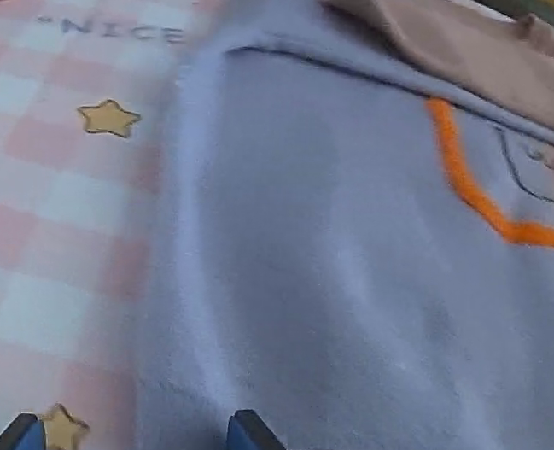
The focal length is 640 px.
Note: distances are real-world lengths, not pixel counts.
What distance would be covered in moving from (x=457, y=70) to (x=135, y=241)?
232mm

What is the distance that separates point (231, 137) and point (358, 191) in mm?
56

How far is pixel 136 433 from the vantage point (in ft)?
0.557

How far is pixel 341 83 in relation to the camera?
32.6cm

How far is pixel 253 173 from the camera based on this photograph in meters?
0.247

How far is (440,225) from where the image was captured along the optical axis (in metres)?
0.267

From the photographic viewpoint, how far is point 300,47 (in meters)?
0.329

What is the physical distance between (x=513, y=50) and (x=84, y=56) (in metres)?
0.310

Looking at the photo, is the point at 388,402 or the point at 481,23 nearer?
the point at 388,402

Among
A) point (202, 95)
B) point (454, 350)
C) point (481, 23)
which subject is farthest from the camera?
point (481, 23)

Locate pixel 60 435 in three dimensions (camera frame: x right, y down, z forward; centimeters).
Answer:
(-5.8, 5.8, 16.2)

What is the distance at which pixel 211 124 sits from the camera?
0.864 feet

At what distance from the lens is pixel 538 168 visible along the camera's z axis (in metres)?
0.338

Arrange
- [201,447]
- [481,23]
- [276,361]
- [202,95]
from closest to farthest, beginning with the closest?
[201,447] → [276,361] → [202,95] → [481,23]

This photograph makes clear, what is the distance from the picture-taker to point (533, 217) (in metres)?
0.300

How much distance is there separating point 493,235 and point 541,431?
0.323 feet

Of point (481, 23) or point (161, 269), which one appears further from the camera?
point (481, 23)

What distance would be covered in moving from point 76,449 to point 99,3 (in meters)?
0.259

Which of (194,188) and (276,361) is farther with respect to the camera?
(194,188)

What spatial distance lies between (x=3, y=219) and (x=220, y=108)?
109 mm

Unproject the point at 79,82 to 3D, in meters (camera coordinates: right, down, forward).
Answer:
(-0.087, -0.066, 0.275)

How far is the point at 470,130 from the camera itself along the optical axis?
0.336 meters

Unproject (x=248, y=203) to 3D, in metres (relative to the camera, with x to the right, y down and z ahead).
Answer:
(-0.010, -0.008, 0.233)
